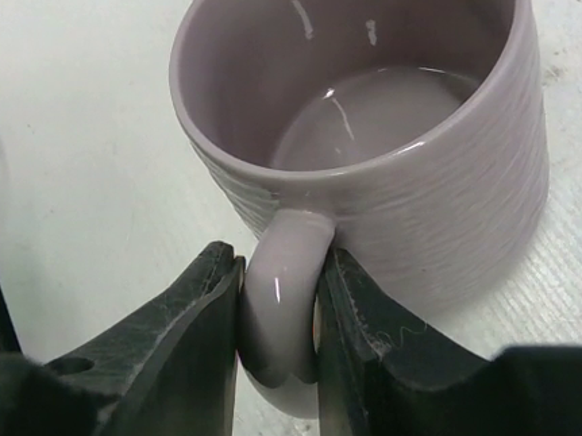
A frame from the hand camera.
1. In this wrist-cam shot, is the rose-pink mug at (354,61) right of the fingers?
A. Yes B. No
A
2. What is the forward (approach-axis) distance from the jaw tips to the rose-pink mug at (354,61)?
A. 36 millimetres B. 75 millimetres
B
